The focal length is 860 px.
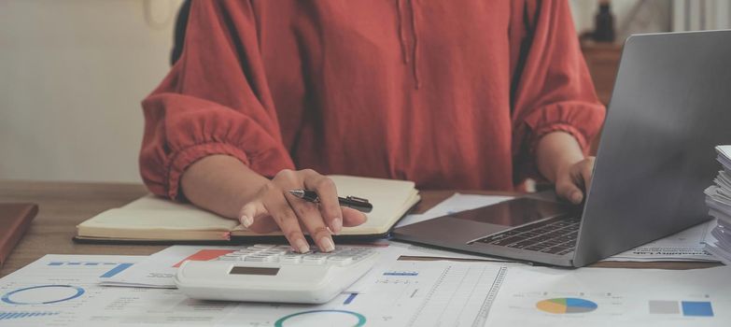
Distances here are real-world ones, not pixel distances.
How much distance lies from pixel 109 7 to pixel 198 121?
2.52 meters

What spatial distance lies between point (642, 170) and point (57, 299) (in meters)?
0.55

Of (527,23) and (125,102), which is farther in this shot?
(125,102)

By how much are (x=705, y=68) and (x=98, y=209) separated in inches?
31.2

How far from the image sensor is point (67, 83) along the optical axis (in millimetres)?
3502

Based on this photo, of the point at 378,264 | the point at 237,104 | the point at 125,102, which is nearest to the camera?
the point at 378,264

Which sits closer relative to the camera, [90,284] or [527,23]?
[90,284]

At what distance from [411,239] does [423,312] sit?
25cm

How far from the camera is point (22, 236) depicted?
3.33ft

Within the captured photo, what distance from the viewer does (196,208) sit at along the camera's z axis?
1.10 metres

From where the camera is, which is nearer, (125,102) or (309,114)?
(309,114)

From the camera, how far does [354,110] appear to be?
4.28 ft

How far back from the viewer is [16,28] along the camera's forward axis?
11.2 feet

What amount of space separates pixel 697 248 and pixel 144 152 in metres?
0.70

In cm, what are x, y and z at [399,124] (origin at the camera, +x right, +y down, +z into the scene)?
(5, -6, 133)

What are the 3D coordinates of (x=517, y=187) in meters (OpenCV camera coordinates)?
(0.26, 0.04, 1.46)

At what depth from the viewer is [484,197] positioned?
3.87ft

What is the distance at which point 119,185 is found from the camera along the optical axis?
137 centimetres

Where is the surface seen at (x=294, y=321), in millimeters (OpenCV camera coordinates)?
(-54, 121, 660)

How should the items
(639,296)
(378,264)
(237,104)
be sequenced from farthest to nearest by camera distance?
1. (237,104)
2. (378,264)
3. (639,296)

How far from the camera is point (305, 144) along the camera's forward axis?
1.36 metres

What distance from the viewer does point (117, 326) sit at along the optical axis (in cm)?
66

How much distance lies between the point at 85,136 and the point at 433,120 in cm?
256
